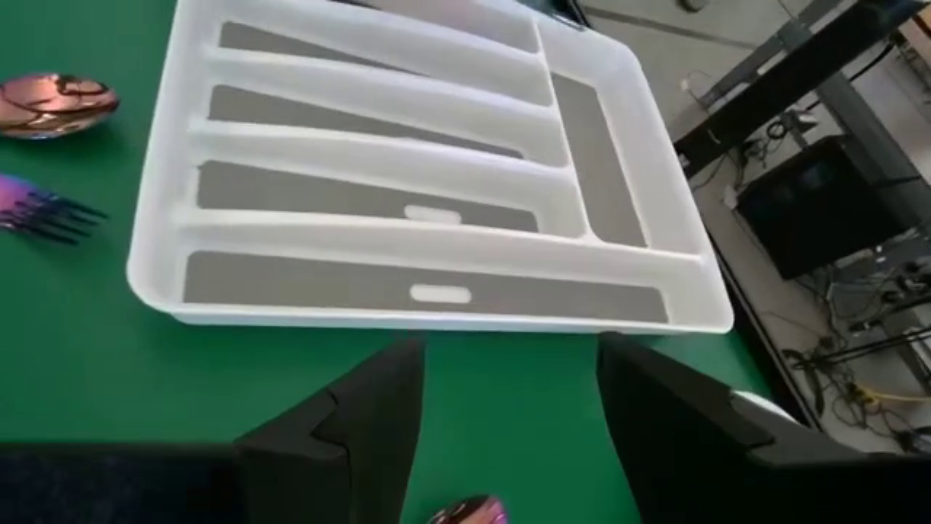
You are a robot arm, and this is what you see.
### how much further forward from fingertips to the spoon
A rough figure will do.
Roughly 147 mm ahead of the tips.

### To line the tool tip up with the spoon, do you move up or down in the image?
Up, in its own frame.

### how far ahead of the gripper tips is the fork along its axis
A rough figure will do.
Around 124 mm forward.

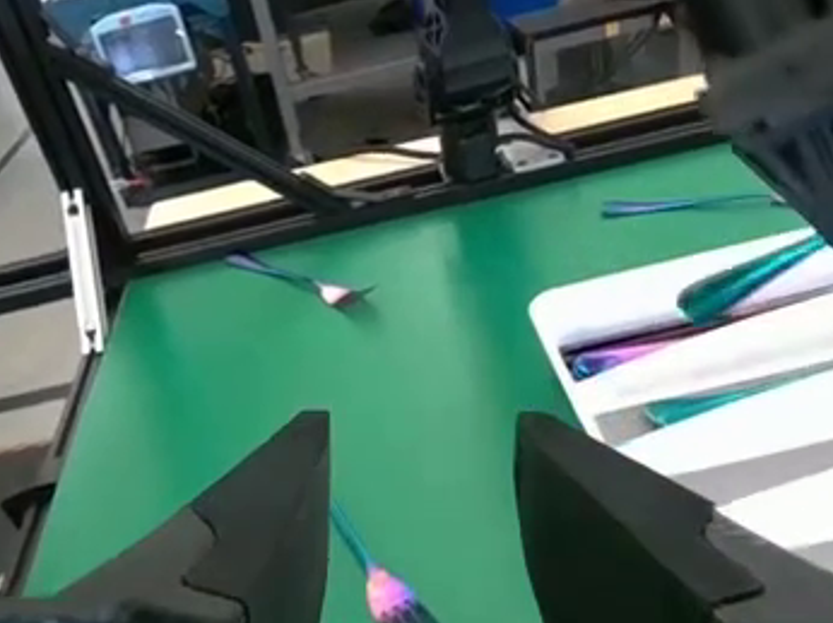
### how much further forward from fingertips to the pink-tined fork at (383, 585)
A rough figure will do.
Roughly 224 mm ahead of the tips.

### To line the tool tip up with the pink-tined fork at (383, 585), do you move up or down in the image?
Down, in its own frame.

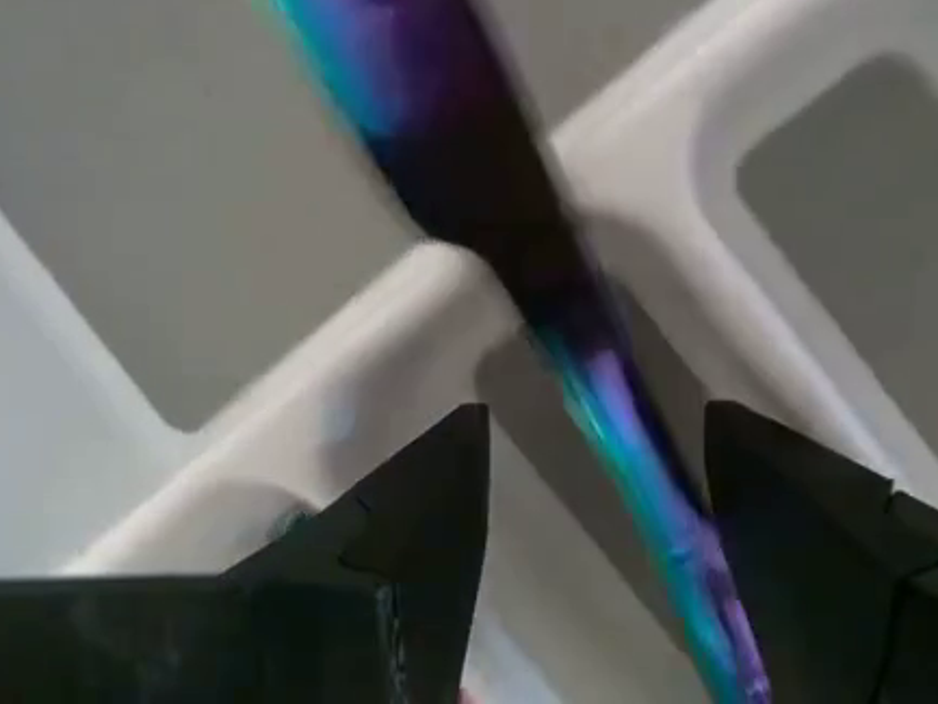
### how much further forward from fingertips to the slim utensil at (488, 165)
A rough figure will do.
Roughly 15 mm ahead of the tips.

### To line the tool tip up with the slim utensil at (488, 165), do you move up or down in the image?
Up, in its own frame.

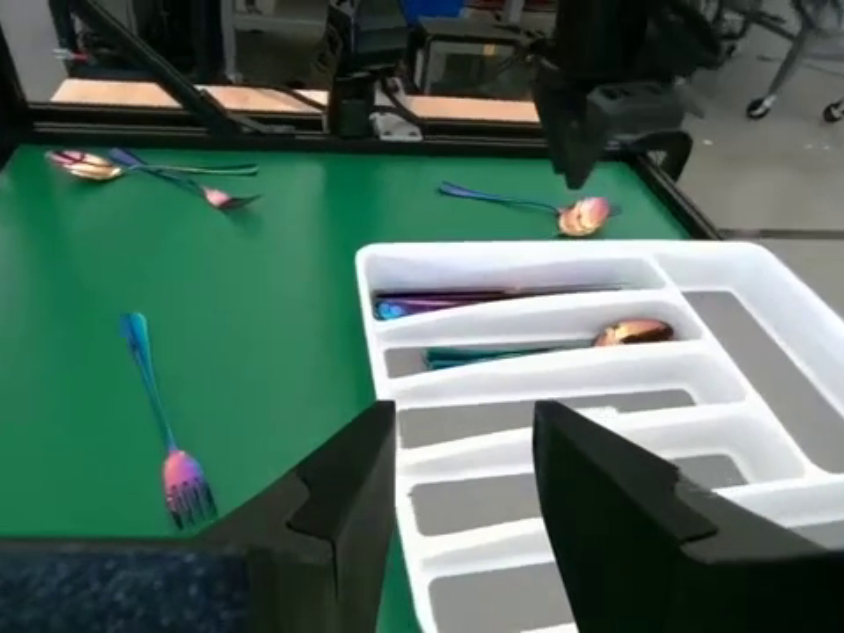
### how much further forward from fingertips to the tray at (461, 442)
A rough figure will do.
Roughly 216 mm ahead of the tips.

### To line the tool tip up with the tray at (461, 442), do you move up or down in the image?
Down, in its own frame.

